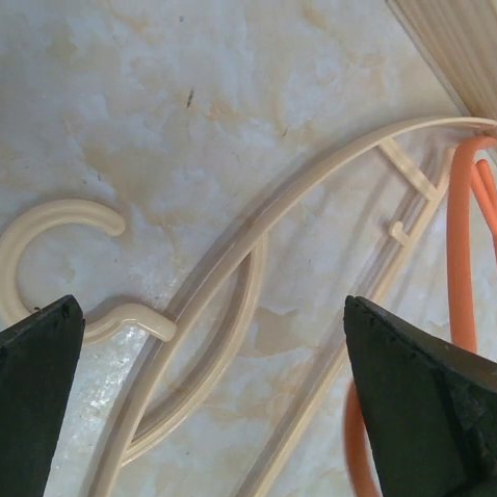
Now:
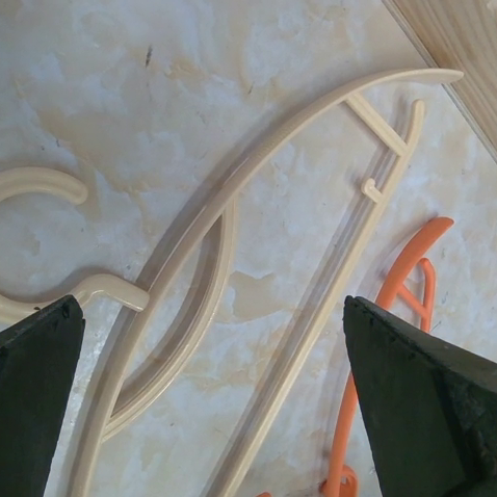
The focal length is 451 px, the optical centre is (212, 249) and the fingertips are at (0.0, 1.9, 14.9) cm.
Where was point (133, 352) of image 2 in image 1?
[157, 381]
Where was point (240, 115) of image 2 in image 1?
[274, 156]
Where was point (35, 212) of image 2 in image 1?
[74, 242]
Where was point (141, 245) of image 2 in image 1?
[171, 277]
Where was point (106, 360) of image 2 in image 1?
[130, 387]
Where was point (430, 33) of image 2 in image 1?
[466, 85]
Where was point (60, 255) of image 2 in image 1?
[94, 283]
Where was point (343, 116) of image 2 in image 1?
[375, 160]
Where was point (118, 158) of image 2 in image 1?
[154, 193]
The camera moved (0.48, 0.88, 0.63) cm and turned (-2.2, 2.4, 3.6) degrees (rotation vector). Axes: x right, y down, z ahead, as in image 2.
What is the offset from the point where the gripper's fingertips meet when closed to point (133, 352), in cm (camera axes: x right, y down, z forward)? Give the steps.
In image 1: (157, 381)
Lens distortion: small
With the camera's turn undone = (157, 381) rotated by (2.2, -2.4, -3.6) degrees = (146, 367)
Shift in y = 367 - 352 = 15 px
Pixels from centre = 367 - 249 = 118 px
Depth = (focal length · move down - pixels from centre · move ahead) / shift = (451 · 0.88 - 118 · 0.63) / 15 = (396.88 - 74.34) / 15 = 322.54 / 15 = 21.5 cm
Right of the camera = (x - centre x) · depth / focal length = (133 - 212) · 21.5 / 451 = -3.8 cm
Down from the camera = (y - centre y) · depth / focal length = (352 - 249) · 21.5 / 451 = 4.9 cm
From the fingertips = (right, down, depth) - fingertips = (-3.8, 4.9, 21.5) - (0.0, 1.9, 14.9) = (-3.8, 3.0, 6.6) cm
Between the fingers? no
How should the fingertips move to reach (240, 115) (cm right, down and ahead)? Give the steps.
In image 1: (274, 156)
Lens distortion: small
With the camera's turn undone = (274, 156) rotated by (2.2, -2.4, -3.6) degrees = (249, 135)
Shift in y = 135 - 115 = 20 px
Pixels from centre = 135 - 249 = -114 px
Depth = (focal length · move down - pixels from centre · move ahead) / shift = (451 · 0.88 - (-114) · 0.63) / 20 = (396.88 - (-71.82)) / 20 = 468.7 / 20 = 23.4 cm
Right of the camera = (x - centre x) · depth / focal length = (240 - 212) · 23.4 / 451 = 1.5 cm
Down from the camera = (y - centre y) · depth / focal length = (115 - 249) · 23.4 / 451 = -7.0 cm
From the fingertips = (right, down, depth) - fingertips = (1.5, -7.0, 23.4) - (0.0, 1.9, 14.9) = (1.5, -8.9, 8.5) cm
Between the fingers? no
